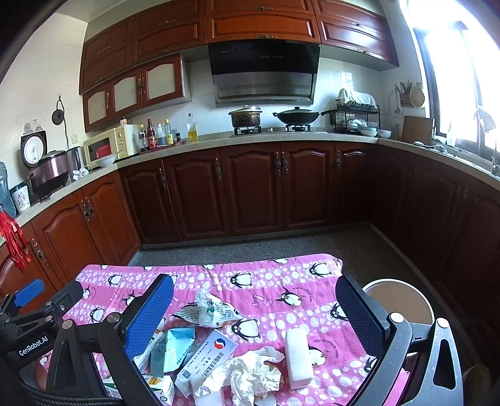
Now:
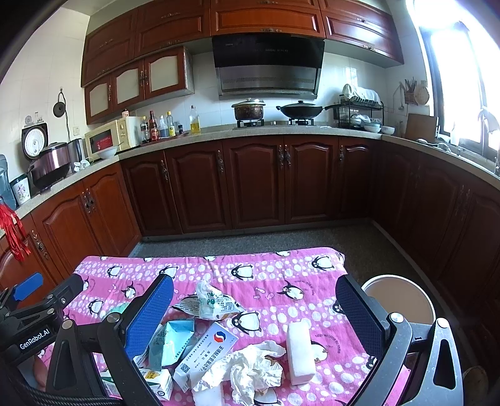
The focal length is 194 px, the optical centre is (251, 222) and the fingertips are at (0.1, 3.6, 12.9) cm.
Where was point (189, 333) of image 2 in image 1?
[190, 340]
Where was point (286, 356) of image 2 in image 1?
[285, 361]
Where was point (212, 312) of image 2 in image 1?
[212, 319]
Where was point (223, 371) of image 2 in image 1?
[223, 376]
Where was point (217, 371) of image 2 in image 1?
[218, 376]
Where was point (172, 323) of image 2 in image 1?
[173, 331]
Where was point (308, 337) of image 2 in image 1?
[306, 343]
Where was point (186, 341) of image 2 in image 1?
[187, 348]
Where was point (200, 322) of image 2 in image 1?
[201, 329]
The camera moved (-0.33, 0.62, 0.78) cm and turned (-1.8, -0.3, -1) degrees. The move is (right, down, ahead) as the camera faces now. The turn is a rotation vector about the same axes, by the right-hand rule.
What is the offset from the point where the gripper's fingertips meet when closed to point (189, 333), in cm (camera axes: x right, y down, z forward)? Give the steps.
Same point in image 1: (190, 340)
Lens distortion: too large to triangulate
Depth ≈ 26.6 cm
Right of the camera ≈ -10.2 cm
Down from the camera ≈ 18.2 cm
From the fingertips = (right, down, depth) - fingertips = (-10.2, 18.2, 26.6) - (0.1, 3.6, 12.9) = (-10.3, 14.6, 13.7) cm
Is that point where the fingertips would close? no
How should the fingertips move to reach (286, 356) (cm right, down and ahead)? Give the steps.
Same point in image 1: (285, 361)
Lens distortion: too large to triangulate
Depth ≈ 25.2 cm
Right of the camera ≈ 5.5 cm
Down from the camera ≈ 21.5 cm
From the fingertips = (right, down, depth) - fingertips = (5.5, 21.5, 25.2) - (0.1, 3.6, 12.9) = (5.4, 17.9, 12.3) cm
Is that point where the fingertips would close? no
